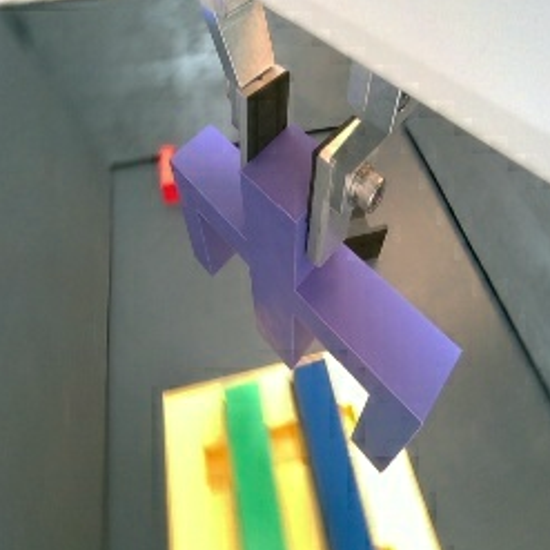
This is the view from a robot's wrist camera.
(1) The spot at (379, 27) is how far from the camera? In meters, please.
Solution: 0.069m
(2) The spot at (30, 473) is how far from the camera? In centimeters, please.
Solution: 31.4cm
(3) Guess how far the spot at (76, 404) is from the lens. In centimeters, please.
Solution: 37.5cm
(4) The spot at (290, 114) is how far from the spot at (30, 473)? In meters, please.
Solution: 0.545m
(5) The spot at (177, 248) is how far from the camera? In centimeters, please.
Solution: 52.4cm
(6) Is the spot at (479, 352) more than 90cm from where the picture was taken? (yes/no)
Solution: no
